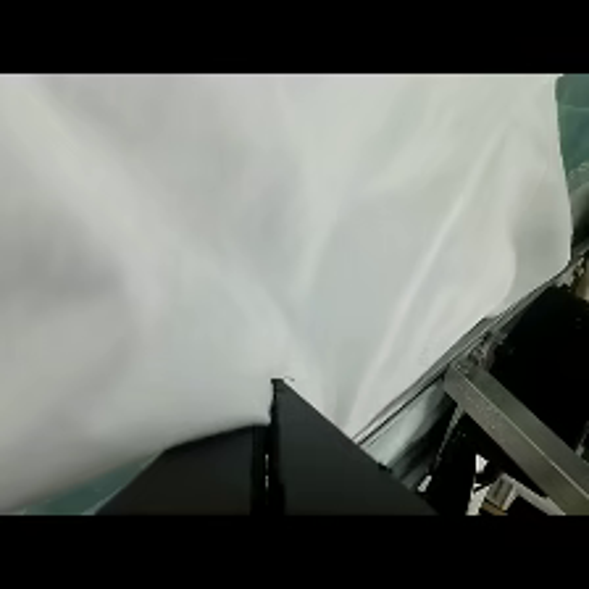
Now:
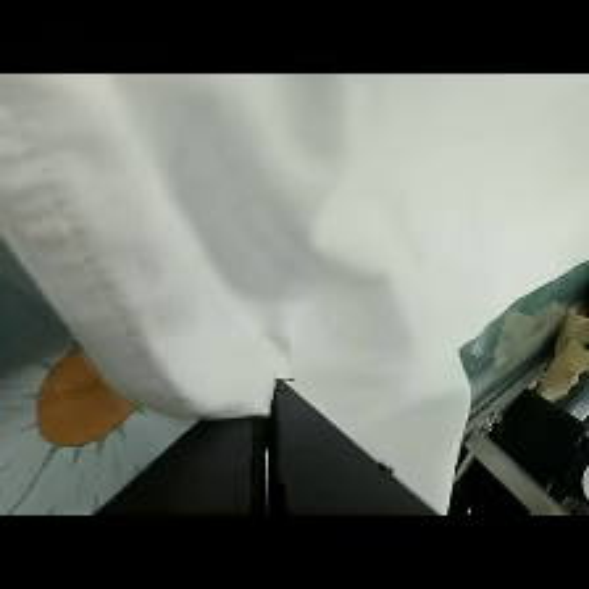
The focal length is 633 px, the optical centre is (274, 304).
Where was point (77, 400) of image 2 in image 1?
out of view
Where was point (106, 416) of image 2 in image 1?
out of view
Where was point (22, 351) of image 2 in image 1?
out of view
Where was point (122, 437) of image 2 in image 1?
out of view
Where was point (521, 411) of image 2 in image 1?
[532, 310]
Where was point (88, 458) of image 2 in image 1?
out of view
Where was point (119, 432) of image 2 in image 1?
out of view
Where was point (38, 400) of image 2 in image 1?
out of view
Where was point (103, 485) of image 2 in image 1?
out of view
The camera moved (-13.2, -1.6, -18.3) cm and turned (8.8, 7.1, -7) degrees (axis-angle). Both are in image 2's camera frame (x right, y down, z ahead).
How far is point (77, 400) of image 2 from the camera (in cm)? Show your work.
In image 1: out of view, so can't triangulate
Depth by eye ≈ 15.9 cm
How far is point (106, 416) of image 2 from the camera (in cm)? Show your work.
In image 1: out of view, so can't triangulate
Depth by eye ≈ 17.0 cm
